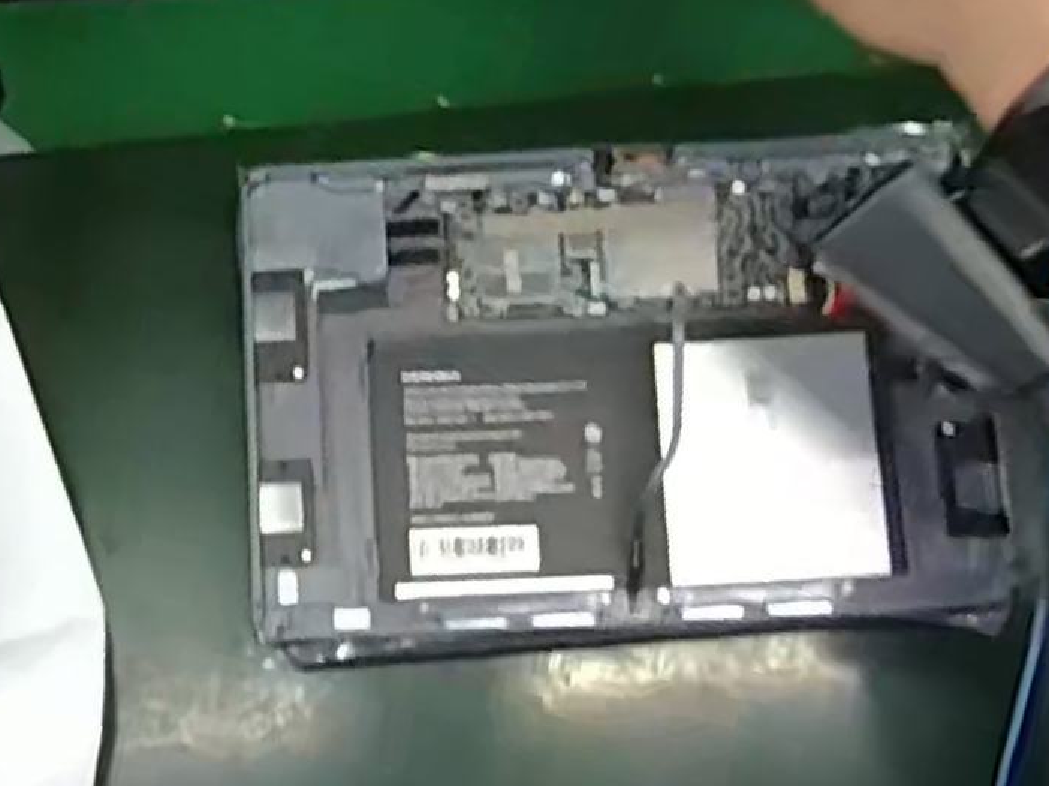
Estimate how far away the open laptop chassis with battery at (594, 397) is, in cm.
39.4
